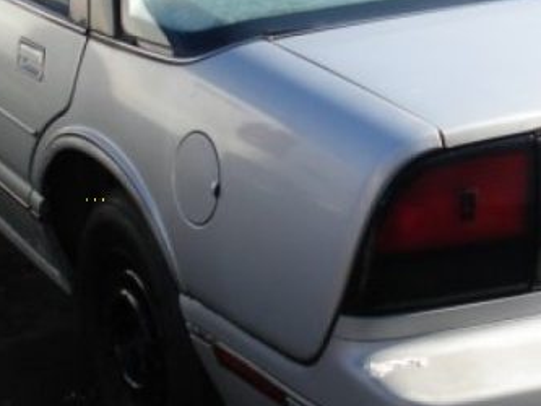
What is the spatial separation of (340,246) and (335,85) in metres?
0.33

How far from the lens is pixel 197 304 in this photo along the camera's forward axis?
2801 millimetres

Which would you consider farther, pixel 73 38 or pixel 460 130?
pixel 73 38

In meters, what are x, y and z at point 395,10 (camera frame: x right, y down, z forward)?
(0.26, -0.41, 2.94)

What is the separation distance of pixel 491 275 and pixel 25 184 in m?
1.57

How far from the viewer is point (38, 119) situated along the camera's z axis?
11.4ft

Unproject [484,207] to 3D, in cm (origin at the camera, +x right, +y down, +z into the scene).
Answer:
(37, 1, 240)

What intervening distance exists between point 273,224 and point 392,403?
0.41 metres

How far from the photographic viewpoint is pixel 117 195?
3.16 m

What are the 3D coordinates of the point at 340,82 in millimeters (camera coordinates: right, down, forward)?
(128, -222, 2568)

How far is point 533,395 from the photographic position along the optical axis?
7.68ft

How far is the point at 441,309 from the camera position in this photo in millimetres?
2422

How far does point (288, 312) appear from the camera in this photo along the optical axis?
2514mm

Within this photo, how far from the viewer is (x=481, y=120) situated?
93.6 inches

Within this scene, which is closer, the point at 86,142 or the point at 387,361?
the point at 387,361

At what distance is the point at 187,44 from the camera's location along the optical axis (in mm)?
2925

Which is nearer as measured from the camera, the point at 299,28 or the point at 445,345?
the point at 445,345

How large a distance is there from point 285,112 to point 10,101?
50.4 inches

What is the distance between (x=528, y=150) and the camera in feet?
7.85

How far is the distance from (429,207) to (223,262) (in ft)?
1.58

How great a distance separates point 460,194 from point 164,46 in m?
0.87
